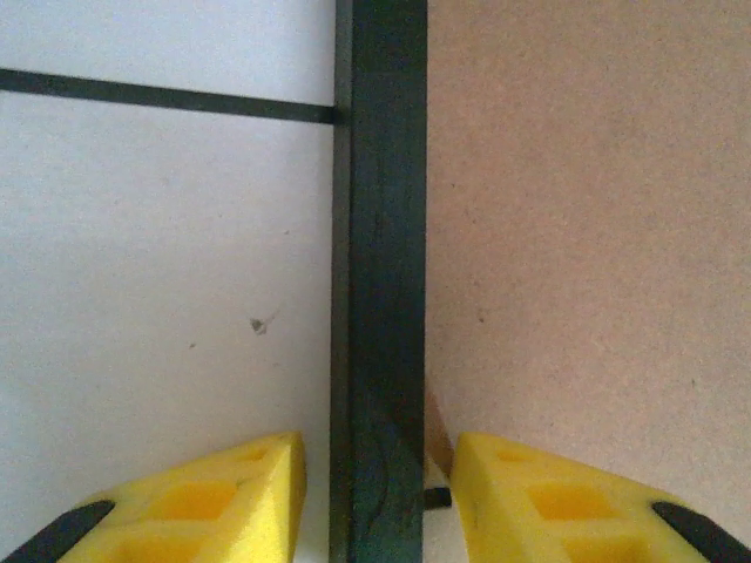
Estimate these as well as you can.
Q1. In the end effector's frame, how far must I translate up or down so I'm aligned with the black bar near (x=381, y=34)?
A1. Up: 7.6 centimetres.

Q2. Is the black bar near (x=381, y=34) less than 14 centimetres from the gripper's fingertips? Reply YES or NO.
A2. YES.

